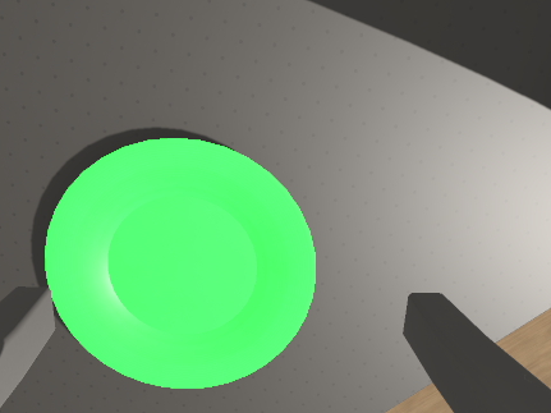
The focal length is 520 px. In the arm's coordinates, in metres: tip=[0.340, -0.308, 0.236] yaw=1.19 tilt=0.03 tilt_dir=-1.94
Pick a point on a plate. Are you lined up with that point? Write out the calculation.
Plate: pixel (180, 264)
Going straight down, the gripper lands at: (242, 164)
Error right in the image: about -0.043 m
Error up in the image: about -0.075 m
Image right, in the arm's axes = (cos(yaw), sin(yaw)) = (cos(1.19), sin(1.19)) = (0.372, 0.928)
Image up, in the arm's axes = (-sin(yaw), cos(yaw)) = (-0.928, 0.372)
Move = error right * image right + error up * image up = -0.043 * (0.372, 0.928) + (-0.075) * (-0.928, 0.372) = (0.054, -0.068) m
New position = tip + move = (0.340, -0.308) + (0.054, -0.068) = (0.394, -0.376) m
Length of the move = sqrt(0.054^2 + (-0.068)^2) = 0.087 m
Lined up (within 0.02 m)? 0.087 >= 0.02, so no
